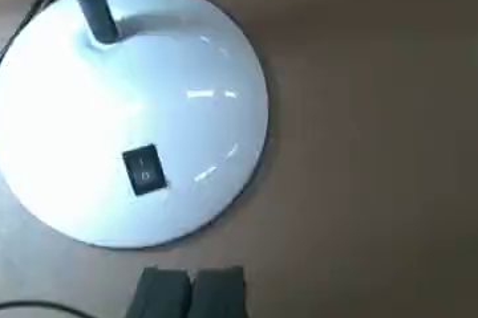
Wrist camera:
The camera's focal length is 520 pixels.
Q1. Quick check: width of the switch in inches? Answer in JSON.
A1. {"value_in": 0.6}

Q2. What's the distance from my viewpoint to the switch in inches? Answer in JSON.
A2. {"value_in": 9.7}

